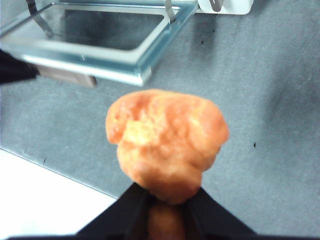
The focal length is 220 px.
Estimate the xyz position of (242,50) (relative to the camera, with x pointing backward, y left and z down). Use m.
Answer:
(-0.309, -0.107, -0.094)

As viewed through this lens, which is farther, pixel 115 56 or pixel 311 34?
pixel 311 34

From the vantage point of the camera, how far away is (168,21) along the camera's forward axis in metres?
0.28

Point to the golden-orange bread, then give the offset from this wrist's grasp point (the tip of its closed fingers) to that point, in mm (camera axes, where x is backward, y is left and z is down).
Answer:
[165, 140], offset (37, 1, -21)

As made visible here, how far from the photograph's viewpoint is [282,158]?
0.27m

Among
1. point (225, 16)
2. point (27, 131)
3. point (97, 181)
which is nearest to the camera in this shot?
point (225, 16)

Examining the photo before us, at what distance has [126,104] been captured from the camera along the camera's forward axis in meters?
0.10

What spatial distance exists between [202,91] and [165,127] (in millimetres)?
243

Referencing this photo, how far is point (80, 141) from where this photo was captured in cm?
38.1

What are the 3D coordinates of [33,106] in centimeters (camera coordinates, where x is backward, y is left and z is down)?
(-43.3, 25.0, -2.5)

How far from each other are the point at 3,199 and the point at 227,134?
48.7cm

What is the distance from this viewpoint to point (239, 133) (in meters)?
0.29

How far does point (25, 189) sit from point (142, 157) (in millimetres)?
419

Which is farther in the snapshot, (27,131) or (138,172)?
(27,131)

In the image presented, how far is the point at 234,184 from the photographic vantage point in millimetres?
286

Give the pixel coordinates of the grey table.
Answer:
[260, 100]

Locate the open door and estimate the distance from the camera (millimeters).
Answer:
[100,65], 218 millimeters

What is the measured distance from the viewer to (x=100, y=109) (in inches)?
14.85

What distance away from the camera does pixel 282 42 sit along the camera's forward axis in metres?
0.29

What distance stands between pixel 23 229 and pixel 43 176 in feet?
0.33
